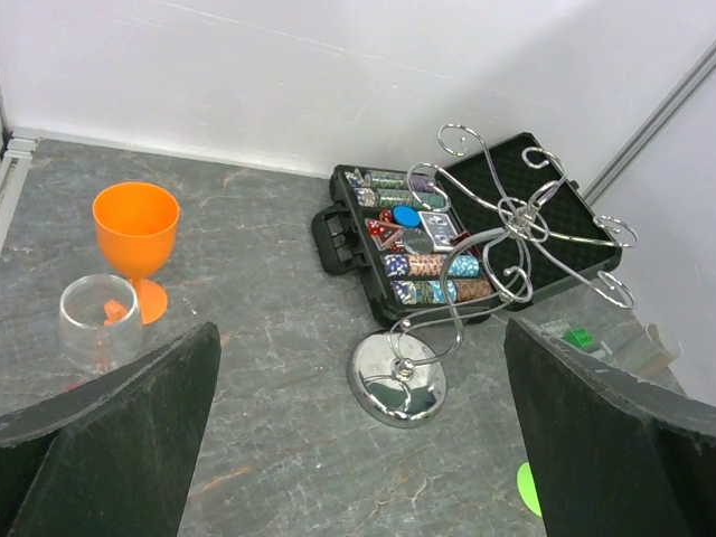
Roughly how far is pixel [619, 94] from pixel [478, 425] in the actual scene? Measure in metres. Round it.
0.73 m

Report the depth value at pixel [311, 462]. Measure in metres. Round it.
0.57 m

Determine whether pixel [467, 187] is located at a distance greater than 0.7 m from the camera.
yes

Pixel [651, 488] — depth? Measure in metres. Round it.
0.07 m

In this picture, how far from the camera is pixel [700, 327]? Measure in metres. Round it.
0.90 m

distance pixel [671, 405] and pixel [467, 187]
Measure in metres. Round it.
0.90 m

